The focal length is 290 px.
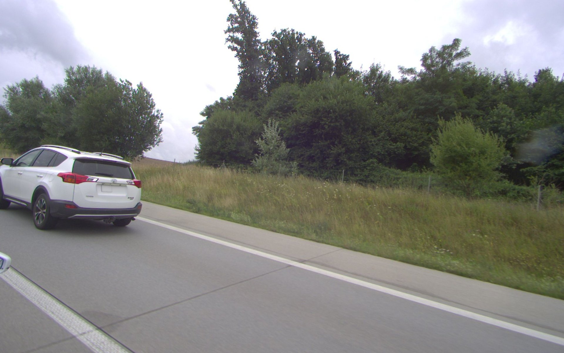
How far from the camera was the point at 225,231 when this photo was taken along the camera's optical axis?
332 inches

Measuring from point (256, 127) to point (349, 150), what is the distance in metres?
14.1

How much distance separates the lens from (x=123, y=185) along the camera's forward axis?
5145 mm

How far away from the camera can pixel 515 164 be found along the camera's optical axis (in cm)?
2424

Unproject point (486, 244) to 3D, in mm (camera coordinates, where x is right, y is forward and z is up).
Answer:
(7463, 10660, -2104)

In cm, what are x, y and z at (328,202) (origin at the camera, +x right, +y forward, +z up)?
(224, 1435, -85)

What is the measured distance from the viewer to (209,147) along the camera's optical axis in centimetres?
3616

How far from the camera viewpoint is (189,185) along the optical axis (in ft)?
58.1

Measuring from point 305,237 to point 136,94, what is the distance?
3539 cm

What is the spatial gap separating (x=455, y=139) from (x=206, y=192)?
592 inches

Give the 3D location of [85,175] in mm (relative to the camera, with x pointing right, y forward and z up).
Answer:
(-3577, 5233, 148)

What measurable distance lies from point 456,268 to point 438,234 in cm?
452

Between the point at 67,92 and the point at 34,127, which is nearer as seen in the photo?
the point at 67,92

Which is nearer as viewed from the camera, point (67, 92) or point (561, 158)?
point (561, 158)

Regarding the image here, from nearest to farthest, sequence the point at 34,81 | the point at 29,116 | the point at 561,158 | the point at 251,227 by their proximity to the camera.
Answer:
the point at 251,227 → the point at 561,158 → the point at 29,116 → the point at 34,81

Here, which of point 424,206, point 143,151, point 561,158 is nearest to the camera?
point 424,206

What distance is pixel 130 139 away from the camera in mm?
35051

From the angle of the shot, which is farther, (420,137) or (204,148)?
(204,148)

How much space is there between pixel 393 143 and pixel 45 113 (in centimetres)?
4308

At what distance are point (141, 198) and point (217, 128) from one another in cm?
3179

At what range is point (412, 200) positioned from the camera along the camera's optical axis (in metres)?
13.6

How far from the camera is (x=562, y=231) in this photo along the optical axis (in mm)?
10886

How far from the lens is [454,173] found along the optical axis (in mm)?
16598
